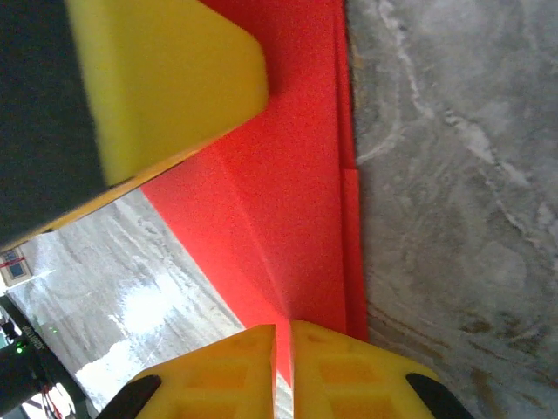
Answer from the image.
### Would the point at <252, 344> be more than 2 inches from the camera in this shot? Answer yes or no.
yes

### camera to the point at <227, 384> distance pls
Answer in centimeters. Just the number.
7.0

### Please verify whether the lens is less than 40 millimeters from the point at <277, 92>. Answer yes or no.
no

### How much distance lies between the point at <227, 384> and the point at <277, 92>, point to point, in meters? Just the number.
0.065

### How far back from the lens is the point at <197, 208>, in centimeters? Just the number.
11.2

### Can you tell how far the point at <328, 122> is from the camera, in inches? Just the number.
2.9

